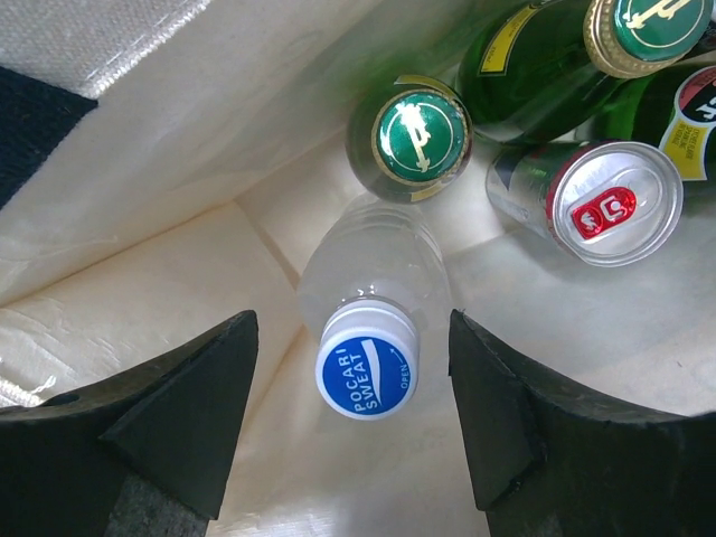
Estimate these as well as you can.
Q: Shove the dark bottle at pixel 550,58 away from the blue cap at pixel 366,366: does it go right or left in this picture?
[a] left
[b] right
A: [b] right
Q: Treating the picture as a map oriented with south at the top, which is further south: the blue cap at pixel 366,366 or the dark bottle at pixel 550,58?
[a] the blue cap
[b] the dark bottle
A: [b] the dark bottle
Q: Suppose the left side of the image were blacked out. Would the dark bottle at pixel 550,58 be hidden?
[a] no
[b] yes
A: [a] no
